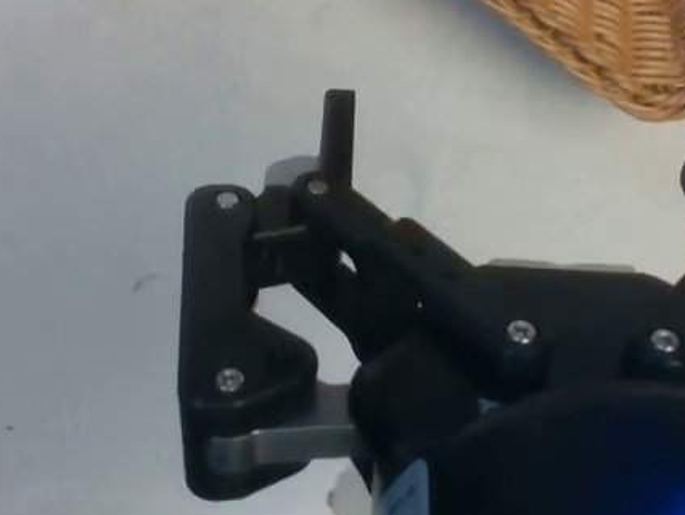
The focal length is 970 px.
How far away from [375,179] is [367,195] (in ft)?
0.03

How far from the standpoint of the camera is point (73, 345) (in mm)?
543

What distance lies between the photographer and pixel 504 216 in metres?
0.50

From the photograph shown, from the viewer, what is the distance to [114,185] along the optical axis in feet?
1.61

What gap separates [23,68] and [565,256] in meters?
0.28

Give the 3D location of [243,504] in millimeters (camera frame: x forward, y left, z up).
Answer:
(605, 60, -151)

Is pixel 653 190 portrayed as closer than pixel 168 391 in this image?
Yes

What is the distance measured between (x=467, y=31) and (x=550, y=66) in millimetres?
44

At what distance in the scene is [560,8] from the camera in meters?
0.39

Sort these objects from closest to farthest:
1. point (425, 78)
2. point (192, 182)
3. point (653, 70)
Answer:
point (653, 70), point (425, 78), point (192, 182)

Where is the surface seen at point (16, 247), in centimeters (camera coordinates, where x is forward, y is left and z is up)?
(51.0, 16.4, 0.5)

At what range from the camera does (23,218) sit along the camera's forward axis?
1.644 feet

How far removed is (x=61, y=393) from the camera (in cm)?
56.1

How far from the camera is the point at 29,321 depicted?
21.03 inches

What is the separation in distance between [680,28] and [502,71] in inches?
3.26

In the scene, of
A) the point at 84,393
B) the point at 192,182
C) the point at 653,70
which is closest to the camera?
the point at 653,70

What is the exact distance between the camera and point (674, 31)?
16.39 inches

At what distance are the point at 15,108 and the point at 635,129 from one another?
29.6 cm

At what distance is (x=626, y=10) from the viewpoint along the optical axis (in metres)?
0.42

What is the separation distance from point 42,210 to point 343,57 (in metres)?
0.17

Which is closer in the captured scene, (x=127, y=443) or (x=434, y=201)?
(x=434, y=201)

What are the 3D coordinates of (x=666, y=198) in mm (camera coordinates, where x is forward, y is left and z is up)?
(494, -166, 30)

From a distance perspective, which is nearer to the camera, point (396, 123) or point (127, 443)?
point (396, 123)
